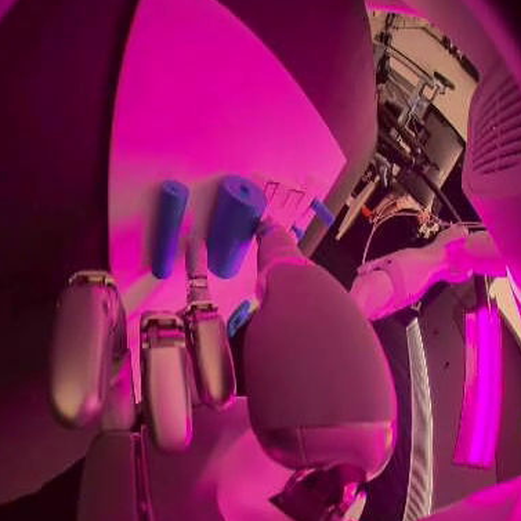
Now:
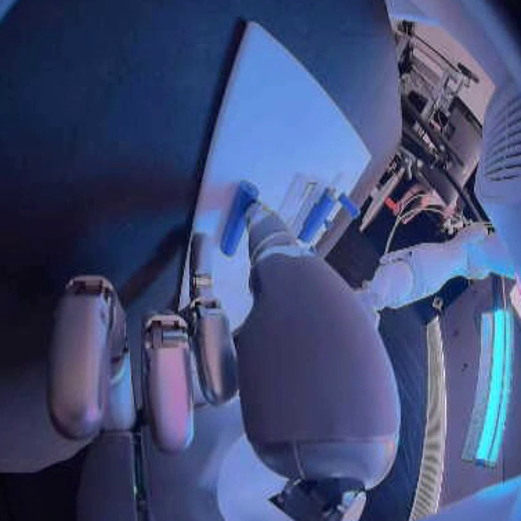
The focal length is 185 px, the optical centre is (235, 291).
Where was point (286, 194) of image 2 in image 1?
hidden
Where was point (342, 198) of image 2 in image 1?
[315, 204]
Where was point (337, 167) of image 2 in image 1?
[307, 168]
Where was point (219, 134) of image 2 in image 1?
[122, 118]
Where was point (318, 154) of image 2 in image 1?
[281, 148]
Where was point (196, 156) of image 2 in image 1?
[96, 152]
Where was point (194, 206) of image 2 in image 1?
[106, 218]
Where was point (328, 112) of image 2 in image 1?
[290, 96]
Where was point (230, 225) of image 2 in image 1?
[158, 240]
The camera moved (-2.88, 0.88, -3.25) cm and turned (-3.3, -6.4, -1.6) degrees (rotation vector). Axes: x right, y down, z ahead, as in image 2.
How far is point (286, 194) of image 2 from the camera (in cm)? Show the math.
In image 1: hidden, so can't triangulate
Estimated depth ≈ 17.9 cm
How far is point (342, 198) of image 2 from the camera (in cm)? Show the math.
In image 1: (315, 204)
Lens distortion: too large to triangulate
Estimated depth ≈ 27.6 cm
